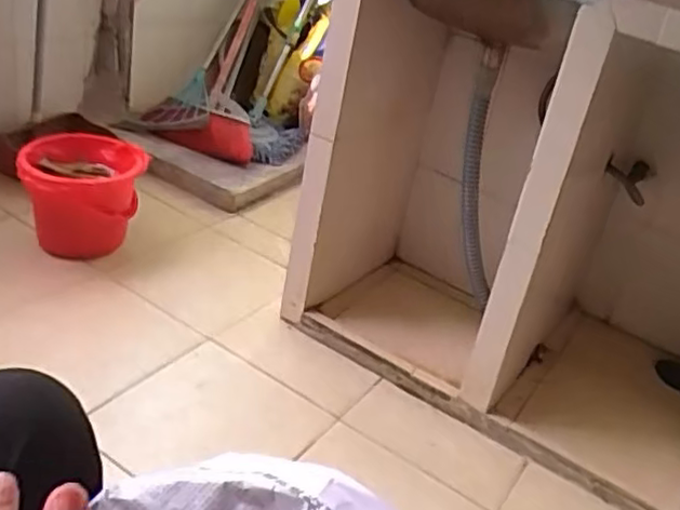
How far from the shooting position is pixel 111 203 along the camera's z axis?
154.7 cm

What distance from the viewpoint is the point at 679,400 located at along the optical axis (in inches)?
55.42

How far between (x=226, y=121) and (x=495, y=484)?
1.31 meters

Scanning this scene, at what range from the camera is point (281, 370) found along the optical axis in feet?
4.45

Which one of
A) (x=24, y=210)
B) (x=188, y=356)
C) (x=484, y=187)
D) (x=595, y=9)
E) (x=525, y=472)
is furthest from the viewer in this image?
(x=24, y=210)

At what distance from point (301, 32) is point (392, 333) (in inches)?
43.71

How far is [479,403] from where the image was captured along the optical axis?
1289 mm

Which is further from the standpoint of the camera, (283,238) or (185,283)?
(283,238)

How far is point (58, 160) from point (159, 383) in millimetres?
614

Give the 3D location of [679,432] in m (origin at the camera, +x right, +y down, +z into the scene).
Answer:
(0.647, 0.338, 1.312)

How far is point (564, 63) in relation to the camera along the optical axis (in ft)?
3.11

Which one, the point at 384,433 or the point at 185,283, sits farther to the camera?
the point at 185,283

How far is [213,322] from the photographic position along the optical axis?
1451 millimetres

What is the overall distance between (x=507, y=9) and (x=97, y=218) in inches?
36.43

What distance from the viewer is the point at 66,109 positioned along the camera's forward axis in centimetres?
209.8

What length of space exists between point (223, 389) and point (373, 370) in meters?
0.28

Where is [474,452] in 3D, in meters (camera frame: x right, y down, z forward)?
(0.233, 0.339, 1.221)

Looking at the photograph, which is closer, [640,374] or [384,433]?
[384,433]

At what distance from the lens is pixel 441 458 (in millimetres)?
1214

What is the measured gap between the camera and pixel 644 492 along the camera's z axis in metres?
1.16

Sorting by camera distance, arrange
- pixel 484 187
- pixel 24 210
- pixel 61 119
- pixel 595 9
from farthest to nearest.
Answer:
pixel 61 119 → pixel 24 210 → pixel 484 187 → pixel 595 9

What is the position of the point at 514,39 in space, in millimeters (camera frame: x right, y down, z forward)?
(310, -384, 1197)

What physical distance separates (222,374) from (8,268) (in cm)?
59.2
